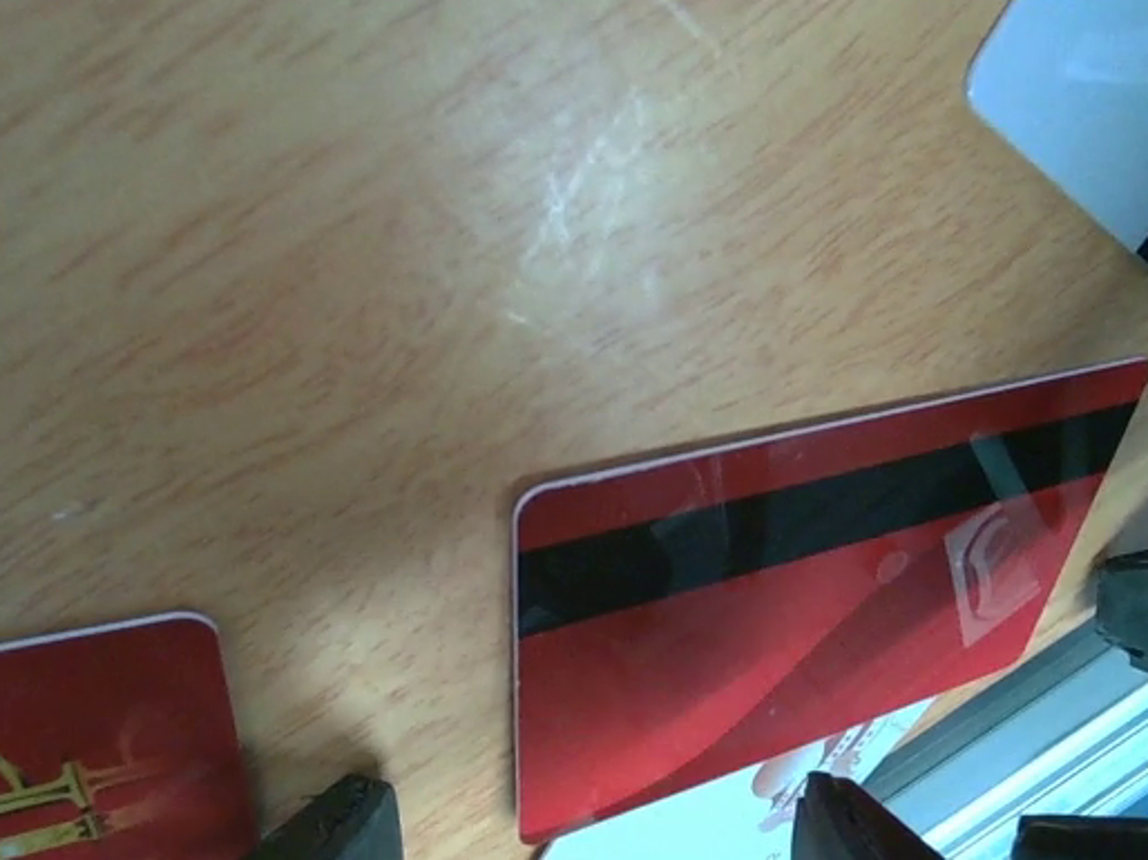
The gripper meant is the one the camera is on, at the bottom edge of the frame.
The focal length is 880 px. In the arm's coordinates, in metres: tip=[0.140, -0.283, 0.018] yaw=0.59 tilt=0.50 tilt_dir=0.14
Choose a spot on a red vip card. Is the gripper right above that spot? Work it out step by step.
Red vip card: at (733, 604)
Going straight down, the gripper lands at: (555, 749)
Gap right in the image ≈ 0.023 m
Gap up in the image ≈ 0.015 m
Image right, in the arm's axes = (cos(yaw), sin(yaw)) = (cos(0.59), sin(0.59)) = (0.831, 0.556)
Image up, in the arm's axes = (-sin(yaw), cos(yaw)) = (-0.556, 0.831)
Move = gap right × image right + gap up × image up = 0.023 × (0.831, 0.556) + 0.015 × (-0.556, 0.831) = (0.011, 0.025) m
Target = tip + move = (0.140, -0.283) + (0.011, 0.025) = (0.151, -0.258) m
Length of the move = √(0.011² + 0.025²) = 0.027 m
Lined up (within 0.02 m)? 0.027 ≥ 0.02, so no
